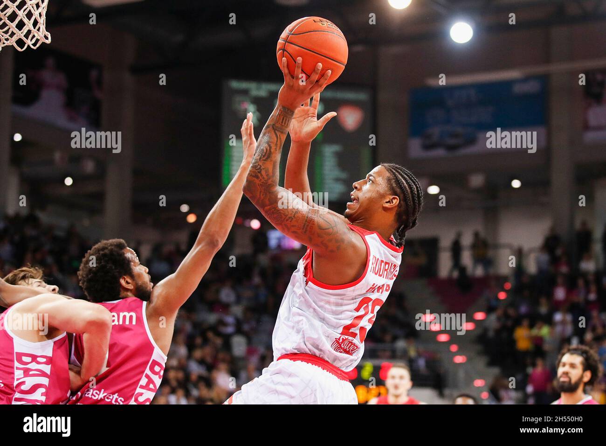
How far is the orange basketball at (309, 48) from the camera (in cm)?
337.5
